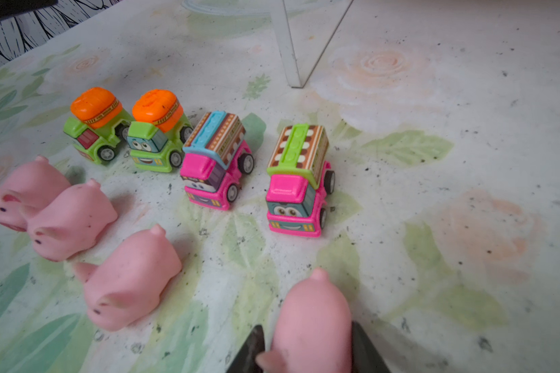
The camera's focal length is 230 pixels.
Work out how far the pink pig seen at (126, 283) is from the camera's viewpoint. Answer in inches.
Around 4.2 inches.
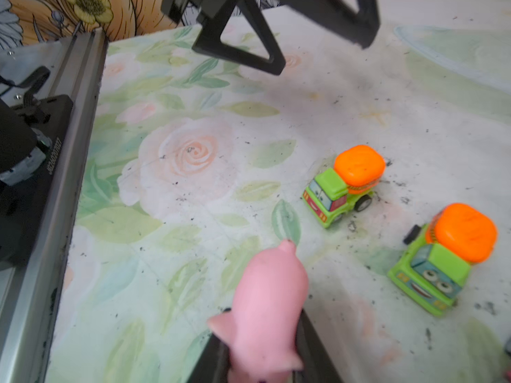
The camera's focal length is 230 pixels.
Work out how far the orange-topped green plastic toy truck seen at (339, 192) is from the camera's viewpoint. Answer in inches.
Around 5.6 inches.
